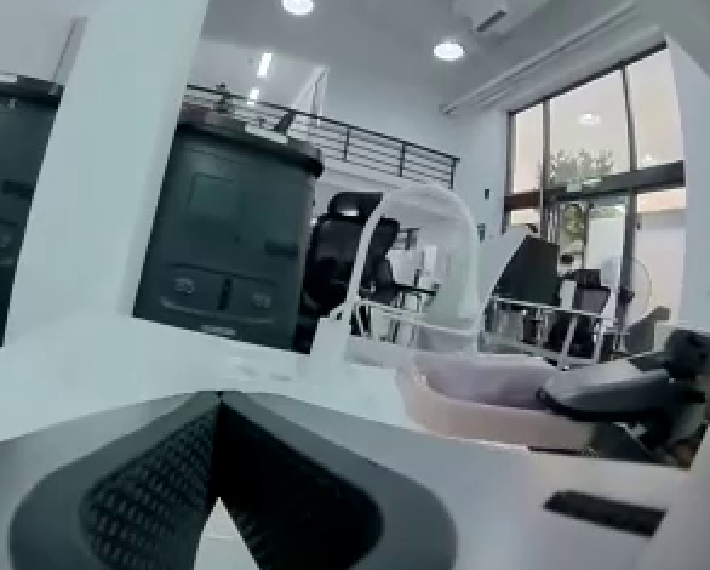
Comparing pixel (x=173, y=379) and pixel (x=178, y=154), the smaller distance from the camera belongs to pixel (x=173, y=379).
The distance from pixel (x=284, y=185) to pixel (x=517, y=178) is 7019 mm.
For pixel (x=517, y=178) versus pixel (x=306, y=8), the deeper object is pixel (x=517, y=178).
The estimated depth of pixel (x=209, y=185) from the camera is 913 mm.
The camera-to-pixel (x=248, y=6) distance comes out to 4968 mm.
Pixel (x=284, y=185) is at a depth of 1061 mm.
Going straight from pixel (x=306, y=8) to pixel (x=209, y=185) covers 5876 mm.
